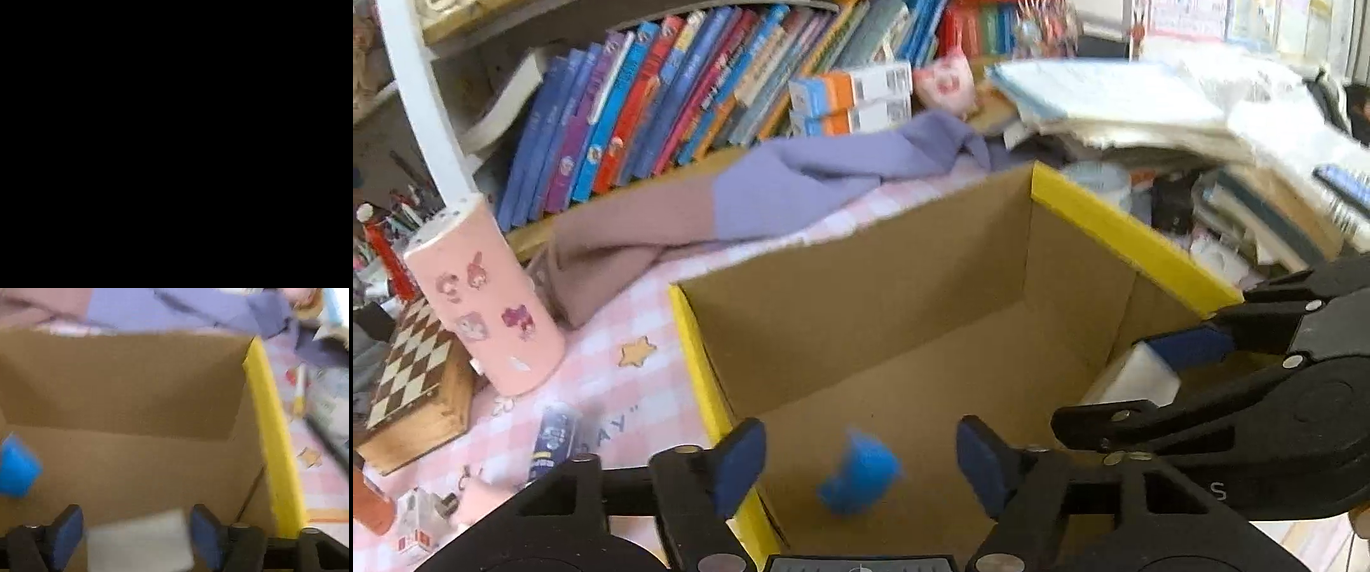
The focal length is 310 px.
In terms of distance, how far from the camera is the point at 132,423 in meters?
0.302

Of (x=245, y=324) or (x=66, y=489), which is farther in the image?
(x=245, y=324)

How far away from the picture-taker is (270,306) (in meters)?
0.472

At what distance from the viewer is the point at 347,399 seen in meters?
0.306

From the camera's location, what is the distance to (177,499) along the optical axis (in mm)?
270

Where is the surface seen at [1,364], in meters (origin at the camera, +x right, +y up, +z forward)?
(-0.152, 0.060, 0.250)

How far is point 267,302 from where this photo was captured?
1.554ft

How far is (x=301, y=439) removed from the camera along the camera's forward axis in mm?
332

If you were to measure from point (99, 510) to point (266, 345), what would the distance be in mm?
356

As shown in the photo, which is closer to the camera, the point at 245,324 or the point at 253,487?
the point at 253,487

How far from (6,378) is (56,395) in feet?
0.166

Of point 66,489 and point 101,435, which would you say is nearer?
point 66,489

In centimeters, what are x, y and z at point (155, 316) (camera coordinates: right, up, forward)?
(-2.6, 16.9, 45.6)

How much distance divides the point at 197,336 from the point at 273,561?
0.185 m

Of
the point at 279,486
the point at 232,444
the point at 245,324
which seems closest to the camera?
the point at 279,486

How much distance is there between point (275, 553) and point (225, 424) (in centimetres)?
21.3

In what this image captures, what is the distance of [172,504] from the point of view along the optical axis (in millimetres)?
265

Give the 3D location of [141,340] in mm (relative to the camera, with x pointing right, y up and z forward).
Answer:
(-24, 70, 240)

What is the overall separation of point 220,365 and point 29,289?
385mm

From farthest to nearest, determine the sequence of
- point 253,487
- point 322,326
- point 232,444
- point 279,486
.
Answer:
point 322,326 > point 232,444 > point 253,487 > point 279,486

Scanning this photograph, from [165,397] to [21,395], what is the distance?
0.450 ft

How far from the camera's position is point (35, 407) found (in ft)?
0.946

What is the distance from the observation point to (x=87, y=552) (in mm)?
228
